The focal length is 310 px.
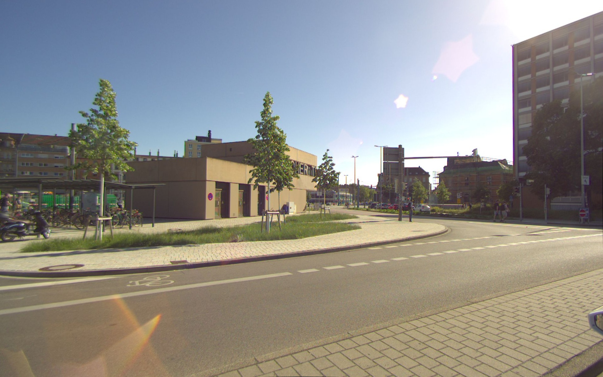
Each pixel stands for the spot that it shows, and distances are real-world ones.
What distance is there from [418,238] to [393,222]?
853 cm

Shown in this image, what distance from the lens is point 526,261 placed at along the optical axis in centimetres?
716

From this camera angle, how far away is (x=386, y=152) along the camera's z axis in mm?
26516

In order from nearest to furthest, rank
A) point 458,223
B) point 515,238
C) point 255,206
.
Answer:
point 515,238
point 458,223
point 255,206

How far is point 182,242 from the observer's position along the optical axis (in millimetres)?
10976

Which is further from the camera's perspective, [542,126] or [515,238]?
[542,126]

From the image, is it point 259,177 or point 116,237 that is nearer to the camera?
point 116,237

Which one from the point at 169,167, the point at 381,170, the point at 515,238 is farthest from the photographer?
the point at 381,170

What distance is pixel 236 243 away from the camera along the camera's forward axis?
33.7 feet

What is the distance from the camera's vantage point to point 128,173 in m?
26.6

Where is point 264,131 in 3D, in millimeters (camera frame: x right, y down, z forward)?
(-1706, -2495, 13457)

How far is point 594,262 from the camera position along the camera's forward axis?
6.78m

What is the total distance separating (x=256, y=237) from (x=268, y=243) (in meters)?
1.93

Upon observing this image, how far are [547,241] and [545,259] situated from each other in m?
3.98

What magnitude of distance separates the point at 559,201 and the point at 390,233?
6038cm

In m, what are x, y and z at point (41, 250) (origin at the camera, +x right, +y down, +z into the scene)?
(-7.98, 1.74, 9.41)

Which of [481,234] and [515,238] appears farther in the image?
[481,234]

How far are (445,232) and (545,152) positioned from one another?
4084 cm

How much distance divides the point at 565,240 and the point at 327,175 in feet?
60.6

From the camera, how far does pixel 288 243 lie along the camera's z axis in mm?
10151

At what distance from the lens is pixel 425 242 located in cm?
1051

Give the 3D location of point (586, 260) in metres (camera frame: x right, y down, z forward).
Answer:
(6.71, 1.58, 7.33)

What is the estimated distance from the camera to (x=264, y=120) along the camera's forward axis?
13.6m
